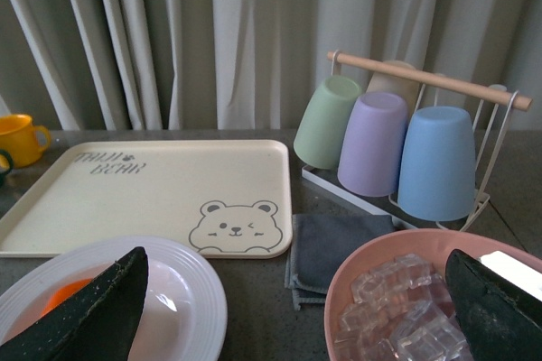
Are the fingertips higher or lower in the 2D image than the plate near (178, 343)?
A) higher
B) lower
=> A
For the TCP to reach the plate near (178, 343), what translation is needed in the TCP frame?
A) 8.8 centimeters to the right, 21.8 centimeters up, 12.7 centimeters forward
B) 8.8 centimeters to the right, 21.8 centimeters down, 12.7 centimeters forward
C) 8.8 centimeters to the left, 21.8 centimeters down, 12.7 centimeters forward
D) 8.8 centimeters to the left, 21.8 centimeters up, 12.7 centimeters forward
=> C
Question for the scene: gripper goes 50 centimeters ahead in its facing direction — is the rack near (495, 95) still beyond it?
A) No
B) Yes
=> A
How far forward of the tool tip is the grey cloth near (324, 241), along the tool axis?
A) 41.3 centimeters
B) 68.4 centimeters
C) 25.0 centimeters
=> C
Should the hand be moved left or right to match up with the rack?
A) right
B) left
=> A
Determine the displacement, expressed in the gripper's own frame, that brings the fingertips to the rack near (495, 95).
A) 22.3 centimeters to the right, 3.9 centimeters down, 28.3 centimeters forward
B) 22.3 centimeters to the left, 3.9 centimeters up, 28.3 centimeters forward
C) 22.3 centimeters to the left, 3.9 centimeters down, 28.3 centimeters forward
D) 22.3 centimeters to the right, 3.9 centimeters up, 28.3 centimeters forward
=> A
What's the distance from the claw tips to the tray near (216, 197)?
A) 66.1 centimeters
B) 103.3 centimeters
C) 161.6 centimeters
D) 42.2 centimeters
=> D
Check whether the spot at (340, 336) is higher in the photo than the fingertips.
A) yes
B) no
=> B
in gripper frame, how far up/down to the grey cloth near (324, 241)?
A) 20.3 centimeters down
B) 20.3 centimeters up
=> A
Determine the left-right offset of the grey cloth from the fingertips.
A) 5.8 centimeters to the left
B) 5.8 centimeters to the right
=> B
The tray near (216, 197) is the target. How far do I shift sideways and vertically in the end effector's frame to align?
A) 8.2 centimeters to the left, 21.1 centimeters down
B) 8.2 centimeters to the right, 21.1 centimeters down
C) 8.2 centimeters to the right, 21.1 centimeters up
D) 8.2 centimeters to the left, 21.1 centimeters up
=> A
